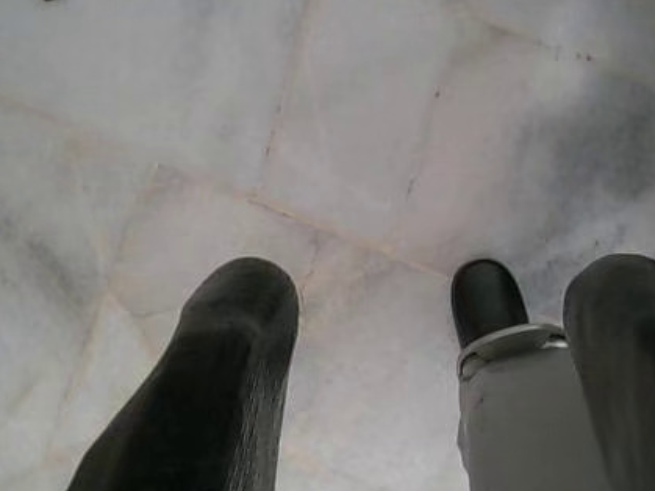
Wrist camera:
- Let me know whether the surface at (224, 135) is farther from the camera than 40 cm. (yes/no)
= Yes.
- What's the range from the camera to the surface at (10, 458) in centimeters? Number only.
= 67.3
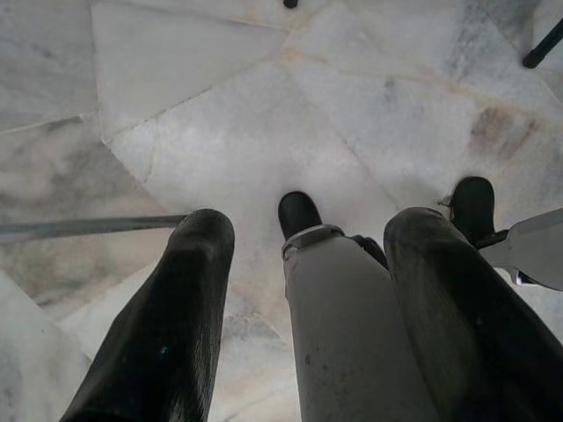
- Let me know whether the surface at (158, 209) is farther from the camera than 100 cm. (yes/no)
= No.
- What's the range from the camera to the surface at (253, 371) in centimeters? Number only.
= 65.1
